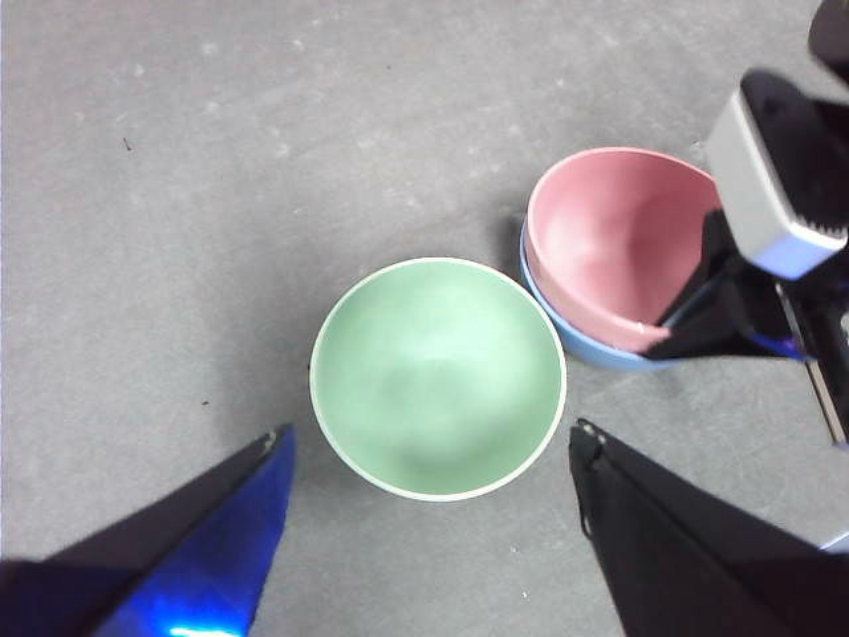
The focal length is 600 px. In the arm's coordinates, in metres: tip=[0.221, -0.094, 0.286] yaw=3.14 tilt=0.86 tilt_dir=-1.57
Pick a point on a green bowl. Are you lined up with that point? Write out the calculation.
Green bowl: at (438, 378)
Where the gripper would land if lowered straight down: (441, 590)
Offset right in the image ≈ 0.000 m
Offset up in the image ≈ 0.134 m
Image right, in the arm's axes = (cos(yaw), sin(yaw)) = (cos(3.14), sin(3.14)) = (-1.000, 0.002)
Image up, in the arm's axes = (-sin(yaw), cos(yaw)) = (-0.002, -1.000)
Move = offset right × image right + offset up × image up = 0.000 × (-1.000, 0.002) + 0.134 × (-0.002, -1.000) = (0.000, -0.134) m
Goal = tip + move = (0.221, -0.094) + (0.000, -0.134) = (0.221, -0.228) m
Length of the move = √(0.000² + (-0.134)²) = 0.134 m
Lined up (within 0.02 m)? 0.134 ≥ 0.02, so no
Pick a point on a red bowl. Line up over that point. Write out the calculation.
Red bowl: at (617, 244)
Where the gripper would land if lowered straight down: (441, 590)
Offset right in the image ≈ 0.133 m
Offset up in the image ≈ 0.226 m
Image right, in the arm's axes = (cos(yaw), sin(yaw)) = (cos(3.14), sin(3.14)) = (-1.000, 0.002)
Image up, in the arm's axes = (-sin(yaw), cos(yaw)) = (-0.002, -1.000)
Move = offset right × image right + offset up × image up = 0.133 × (-1.000, 0.002) + 0.226 × (-0.002, -1.000) = (-0.133, -0.226) m
Goal = tip + move = (0.221, -0.094) + (-0.133, -0.226) = (0.088, -0.320) m
Length of the move = √((-0.133)² + (-0.226)²) = 0.262 m
Lined up to begin with (within 0.02 m)? 0.262 ≥ 0.02, so no
